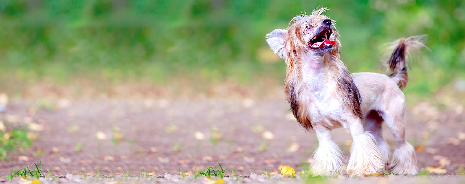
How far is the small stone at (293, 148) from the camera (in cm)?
718.2
